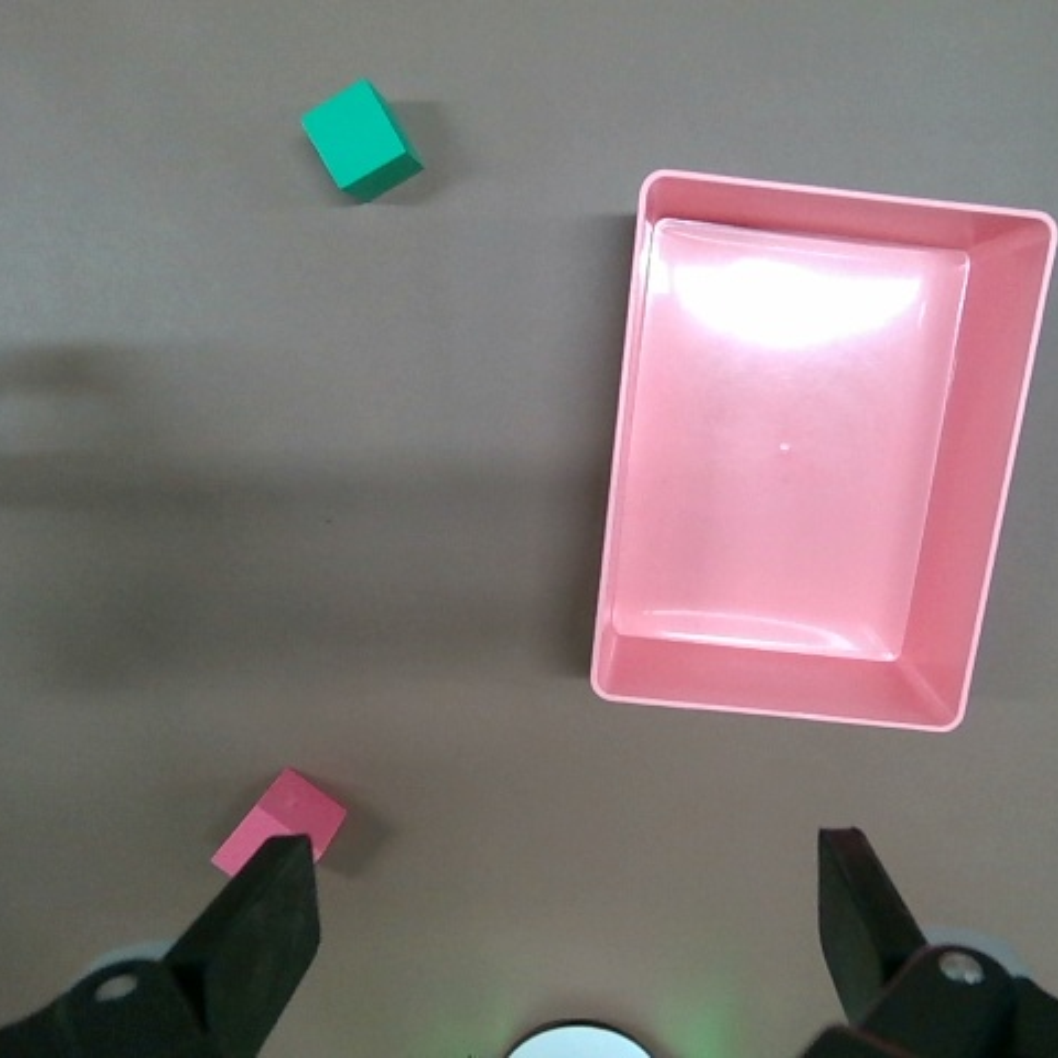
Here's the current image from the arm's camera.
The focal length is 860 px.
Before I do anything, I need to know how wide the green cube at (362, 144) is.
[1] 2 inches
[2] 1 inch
[1] 2 inches
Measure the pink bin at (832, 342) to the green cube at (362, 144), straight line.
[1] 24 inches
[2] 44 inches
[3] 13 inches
[3] 13 inches
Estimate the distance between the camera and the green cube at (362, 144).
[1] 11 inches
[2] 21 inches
[2] 21 inches
